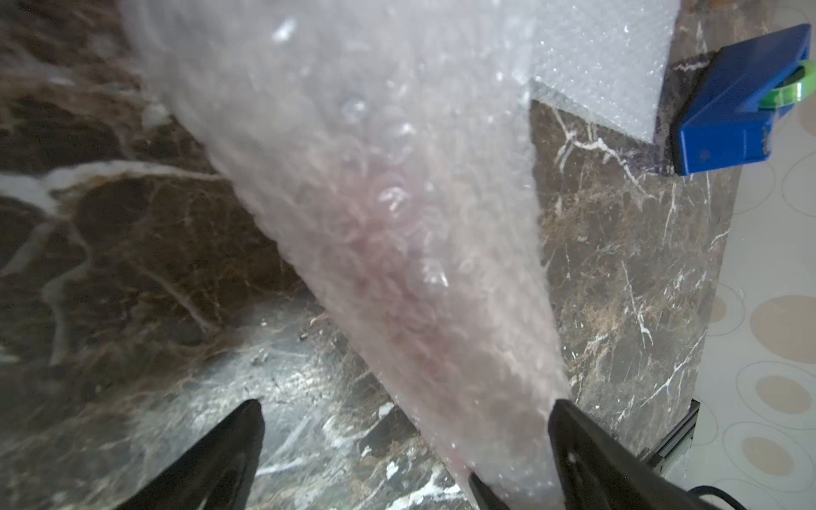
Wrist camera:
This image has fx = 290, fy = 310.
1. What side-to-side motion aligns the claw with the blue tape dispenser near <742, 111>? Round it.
32 cm right
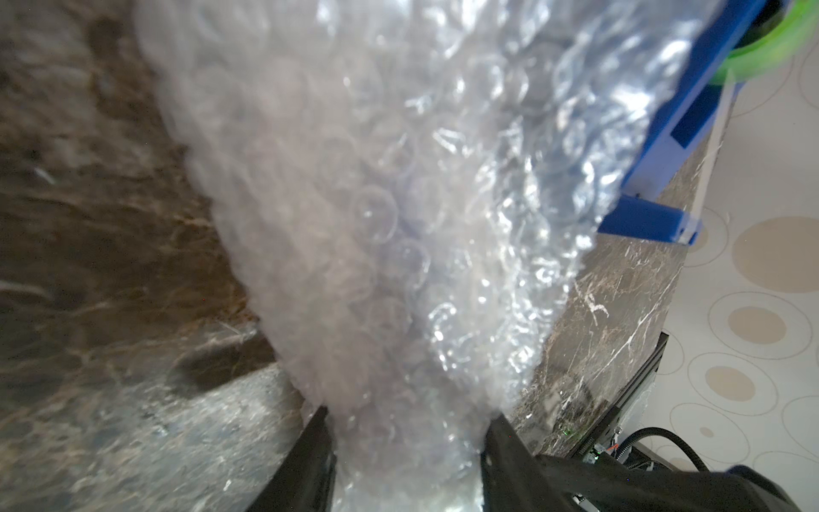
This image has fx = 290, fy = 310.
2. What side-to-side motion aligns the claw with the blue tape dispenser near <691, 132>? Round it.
14 cm right
